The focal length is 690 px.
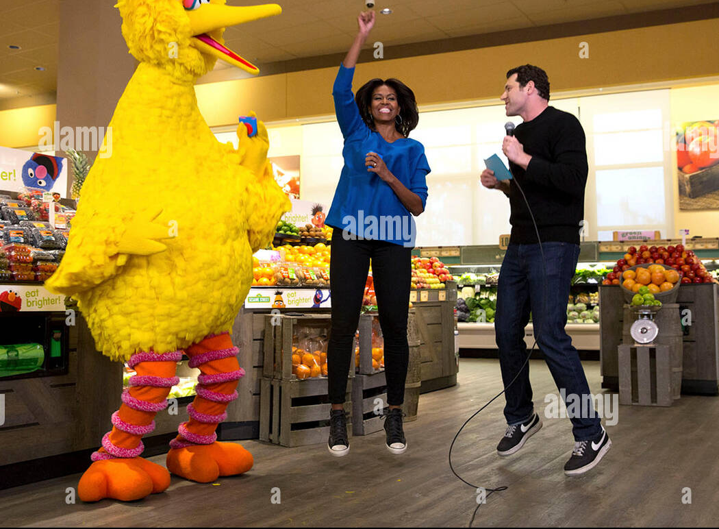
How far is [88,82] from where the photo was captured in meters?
7.64

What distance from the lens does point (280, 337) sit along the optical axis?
361 cm

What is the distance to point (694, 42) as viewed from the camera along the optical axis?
26.2 feet

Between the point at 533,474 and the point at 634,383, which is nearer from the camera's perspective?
the point at 533,474

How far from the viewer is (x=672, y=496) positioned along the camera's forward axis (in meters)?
2.41

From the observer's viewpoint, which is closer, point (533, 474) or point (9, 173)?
point (533, 474)

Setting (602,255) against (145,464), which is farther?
(602,255)

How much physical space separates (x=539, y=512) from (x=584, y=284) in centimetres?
687

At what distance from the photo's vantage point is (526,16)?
8553 millimetres

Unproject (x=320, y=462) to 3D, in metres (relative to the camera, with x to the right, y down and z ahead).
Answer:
(-0.17, 0.86, 2.99)

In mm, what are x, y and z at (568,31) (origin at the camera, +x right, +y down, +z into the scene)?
(2643, -2954, 8670)

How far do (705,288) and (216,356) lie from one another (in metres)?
4.06

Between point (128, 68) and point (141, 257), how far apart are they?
6339mm

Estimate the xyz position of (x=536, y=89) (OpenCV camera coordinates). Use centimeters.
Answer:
(75, -74, 291)

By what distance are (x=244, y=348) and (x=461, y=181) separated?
6687 millimetres

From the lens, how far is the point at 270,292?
380 cm

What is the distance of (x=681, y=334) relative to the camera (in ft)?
16.5

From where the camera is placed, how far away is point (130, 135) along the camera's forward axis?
7.92ft

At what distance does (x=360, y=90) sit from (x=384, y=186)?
0.54 meters

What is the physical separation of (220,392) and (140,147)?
0.97m

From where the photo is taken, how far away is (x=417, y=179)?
10.0 feet
